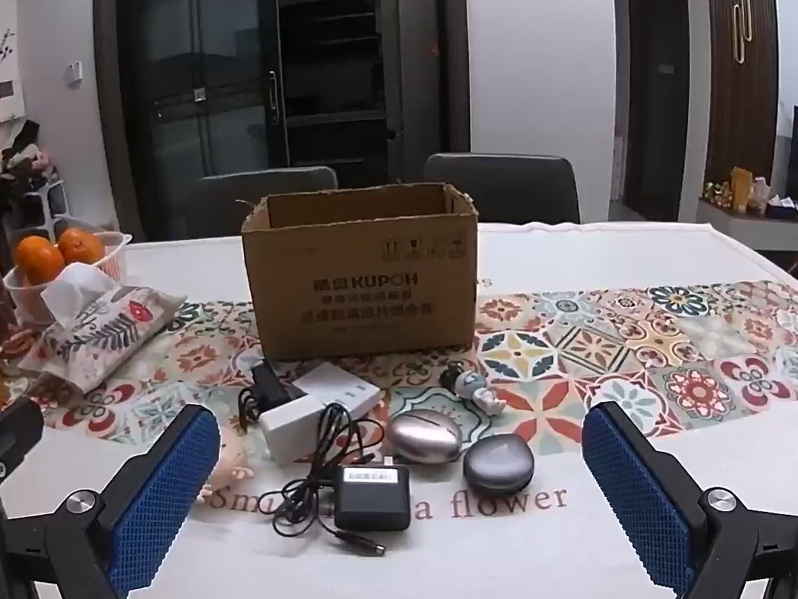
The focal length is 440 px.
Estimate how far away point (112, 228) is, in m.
1.732
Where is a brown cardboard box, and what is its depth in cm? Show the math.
Pixel: (362, 270)
Edge pixels: (249, 279), (476, 261)
Span in pixels = √((476 − 249)² + (279 − 261)²) = 228 px
Physical span ≈ 22.5 cm
Depth = focal length × physical span ÷ span in pixels = 440 × 22.5 ÷ 228 = 43.4 cm
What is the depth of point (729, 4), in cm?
176.6
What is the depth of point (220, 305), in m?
0.600
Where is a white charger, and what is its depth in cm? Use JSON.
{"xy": [287, 425], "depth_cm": 32.0}
